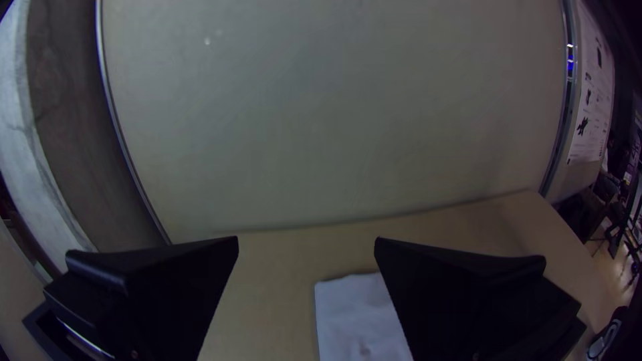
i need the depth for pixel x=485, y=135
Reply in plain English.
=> The distance between the lens and pixel x=485, y=135 is 50.0 centimetres.
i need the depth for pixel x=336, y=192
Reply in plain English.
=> The distance between the lens and pixel x=336, y=192 is 56.9 centimetres.
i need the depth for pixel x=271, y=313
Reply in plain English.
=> The distance between the lens and pixel x=271, y=313 is 39.1 centimetres.
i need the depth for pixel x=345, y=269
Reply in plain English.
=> The distance between the lens and pixel x=345, y=269 is 46.7 centimetres.
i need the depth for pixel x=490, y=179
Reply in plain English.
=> The distance between the lens and pixel x=490, y=179 is 57.8 centimetres.
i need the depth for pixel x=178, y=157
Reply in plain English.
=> The distance between the lens and pixel x=178, y=157 is 48.7 centimetres.
